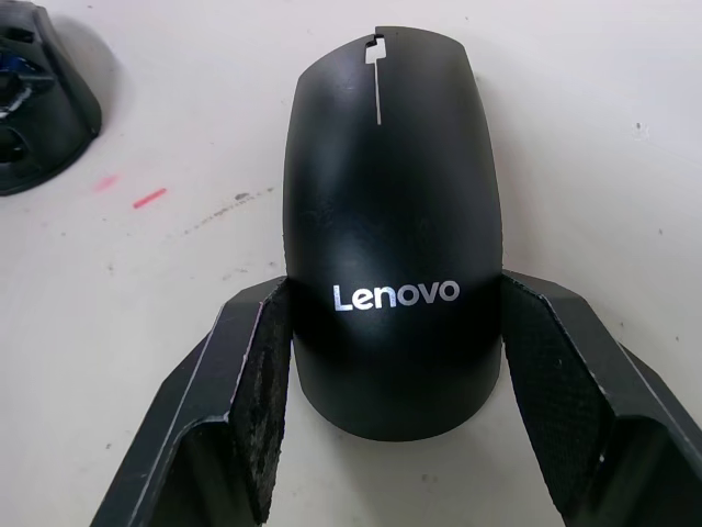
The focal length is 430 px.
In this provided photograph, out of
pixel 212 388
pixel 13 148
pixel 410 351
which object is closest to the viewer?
pixel 212 388

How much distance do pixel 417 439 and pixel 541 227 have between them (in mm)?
68

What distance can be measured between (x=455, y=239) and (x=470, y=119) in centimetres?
3.7

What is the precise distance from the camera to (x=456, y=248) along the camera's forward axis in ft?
0.30

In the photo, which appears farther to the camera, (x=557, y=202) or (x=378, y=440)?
(x=557, y=202)

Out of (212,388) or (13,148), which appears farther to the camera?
(13,148)

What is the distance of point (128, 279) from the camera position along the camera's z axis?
0.426 feet

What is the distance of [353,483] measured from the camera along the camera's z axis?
0.316 ft

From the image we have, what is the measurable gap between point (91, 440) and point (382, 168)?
98mm

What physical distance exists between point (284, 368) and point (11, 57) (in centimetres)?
15.0

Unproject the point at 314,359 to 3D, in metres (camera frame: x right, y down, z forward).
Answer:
(-0.009, 0.022, 0.095)

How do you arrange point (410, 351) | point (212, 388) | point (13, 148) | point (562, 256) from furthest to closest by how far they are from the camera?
point (13, 148), point (562, 256), point (410, 351), point (212, 388)

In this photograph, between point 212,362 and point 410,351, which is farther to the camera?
point 410,351

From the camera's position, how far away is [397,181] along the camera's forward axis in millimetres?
96

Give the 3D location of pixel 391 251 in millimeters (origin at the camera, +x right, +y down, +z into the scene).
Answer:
(8, -1, 90)

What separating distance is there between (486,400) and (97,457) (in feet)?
0.31

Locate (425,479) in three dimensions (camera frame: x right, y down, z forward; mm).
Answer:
(16, 49, 95)

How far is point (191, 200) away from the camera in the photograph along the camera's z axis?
143mm

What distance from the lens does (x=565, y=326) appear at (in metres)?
0.07

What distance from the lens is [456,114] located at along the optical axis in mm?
108

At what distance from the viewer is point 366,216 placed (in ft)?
0.31

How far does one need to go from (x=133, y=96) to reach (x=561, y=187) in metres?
0.17

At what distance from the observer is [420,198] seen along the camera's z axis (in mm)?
94
